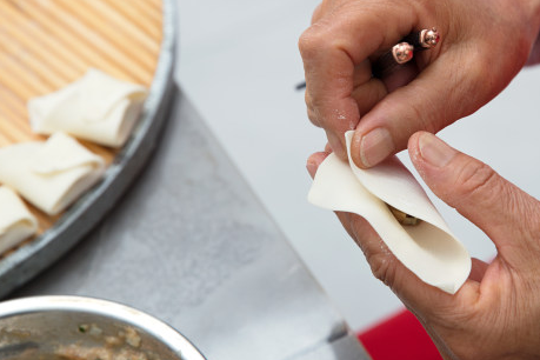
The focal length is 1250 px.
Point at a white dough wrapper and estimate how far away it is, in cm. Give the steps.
Pixel: (405, 198)
Endpoints: (325, 159), (467, 277)
Span in pixels = √((467 - 325)² + (277 - 159)²) = 185 px
True span ≈ 7.6 cm
Depth = focal length × true span / span in pixels = 1250 × 7.6 / 185 = 51.4 cm
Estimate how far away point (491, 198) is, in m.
0.49
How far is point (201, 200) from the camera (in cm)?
63.7
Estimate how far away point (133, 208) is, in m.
0.63
